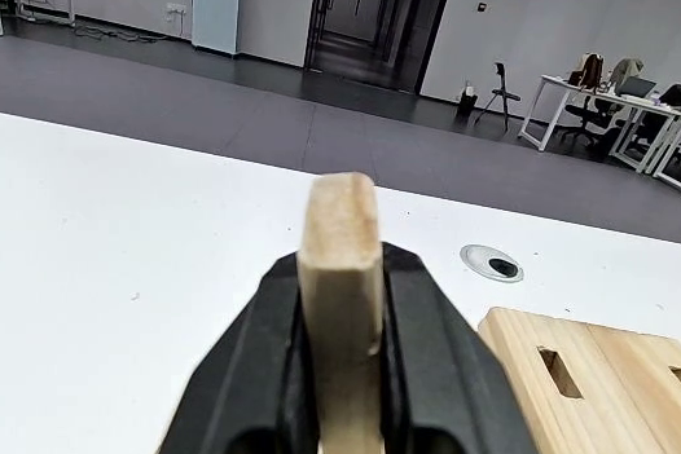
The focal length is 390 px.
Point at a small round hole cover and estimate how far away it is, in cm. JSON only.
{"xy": [491, 263], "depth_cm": 38.6}
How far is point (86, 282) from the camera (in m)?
0.247
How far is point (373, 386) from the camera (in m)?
0.065
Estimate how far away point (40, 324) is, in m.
0.213
